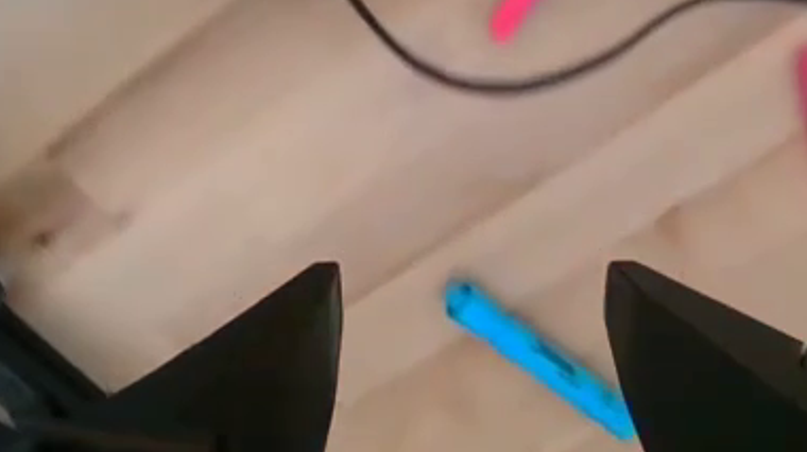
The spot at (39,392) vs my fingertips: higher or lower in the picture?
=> lower
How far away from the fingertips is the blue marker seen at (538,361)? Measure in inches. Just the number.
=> 8.9
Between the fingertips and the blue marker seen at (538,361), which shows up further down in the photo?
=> the blue marker seen at (538,361)
